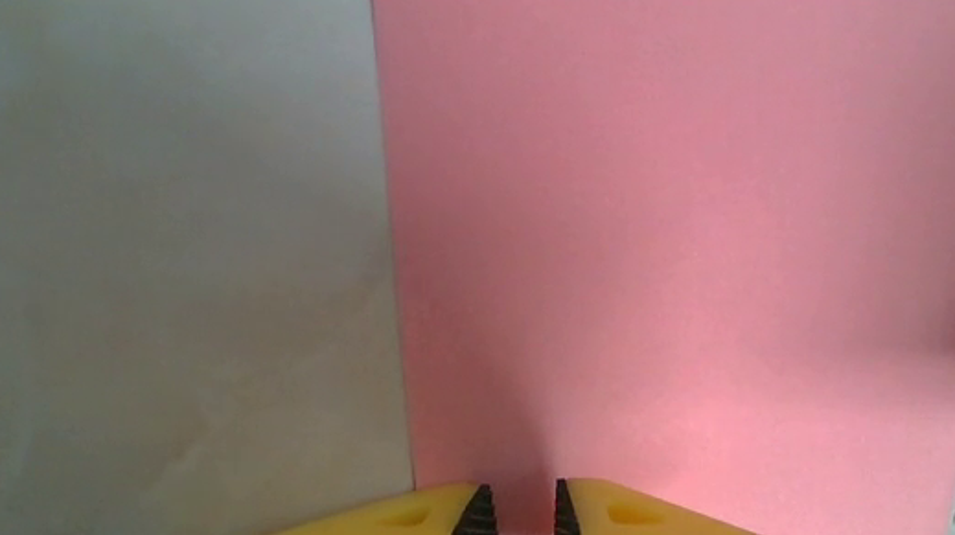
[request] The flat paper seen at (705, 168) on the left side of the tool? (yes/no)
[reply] no
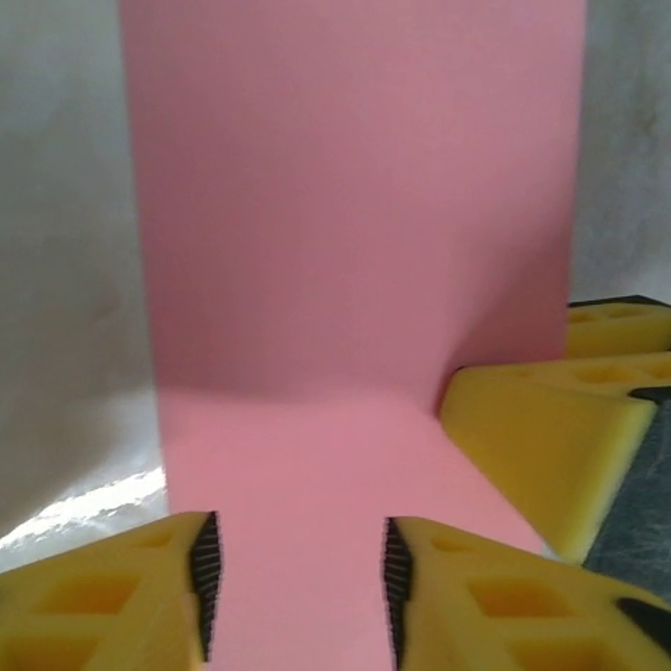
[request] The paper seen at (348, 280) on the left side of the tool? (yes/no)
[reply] no
